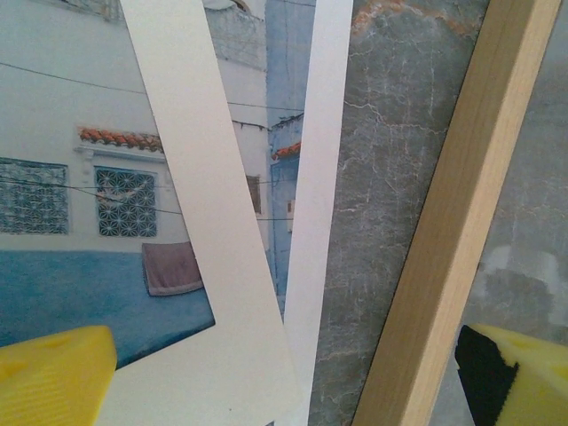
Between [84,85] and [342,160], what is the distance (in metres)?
0.10

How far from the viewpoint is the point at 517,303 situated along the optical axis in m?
0.23

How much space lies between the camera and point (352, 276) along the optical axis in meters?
0.16

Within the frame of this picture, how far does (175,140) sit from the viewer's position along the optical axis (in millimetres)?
112

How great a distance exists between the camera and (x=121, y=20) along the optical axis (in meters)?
0.10

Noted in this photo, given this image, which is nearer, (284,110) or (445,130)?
(284,110)

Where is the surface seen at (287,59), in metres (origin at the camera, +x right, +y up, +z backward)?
(0.003, 0.057, -0.128)

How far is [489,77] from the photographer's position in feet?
0.55

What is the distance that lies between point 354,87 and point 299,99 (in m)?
0.03

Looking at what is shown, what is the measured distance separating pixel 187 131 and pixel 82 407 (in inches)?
3.19

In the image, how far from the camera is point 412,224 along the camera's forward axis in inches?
6.82

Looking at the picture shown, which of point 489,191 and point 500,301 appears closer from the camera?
point 489,191

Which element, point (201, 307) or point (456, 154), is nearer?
point (201, 307)

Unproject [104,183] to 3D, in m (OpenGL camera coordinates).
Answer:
(-0.052, 0.009, -0.104)

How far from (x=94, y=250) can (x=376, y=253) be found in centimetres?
11.8

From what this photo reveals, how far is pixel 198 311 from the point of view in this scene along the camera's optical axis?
0.399ft

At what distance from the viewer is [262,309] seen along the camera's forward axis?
0.13 m

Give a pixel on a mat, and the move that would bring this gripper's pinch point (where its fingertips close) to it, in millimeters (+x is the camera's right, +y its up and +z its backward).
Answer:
[205, 222], offset (-27, 32, -26)
